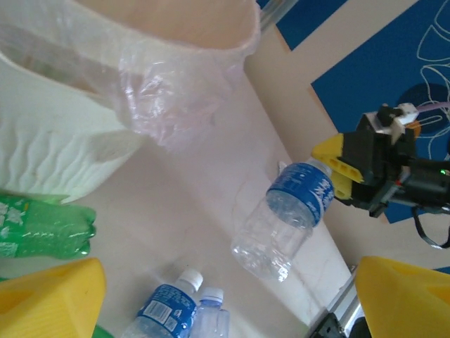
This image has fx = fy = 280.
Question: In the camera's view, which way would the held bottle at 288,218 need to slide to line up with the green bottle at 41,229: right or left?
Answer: Left

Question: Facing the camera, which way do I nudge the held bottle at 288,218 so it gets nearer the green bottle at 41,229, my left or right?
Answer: Right

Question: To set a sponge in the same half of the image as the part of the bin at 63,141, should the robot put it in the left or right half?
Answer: Left

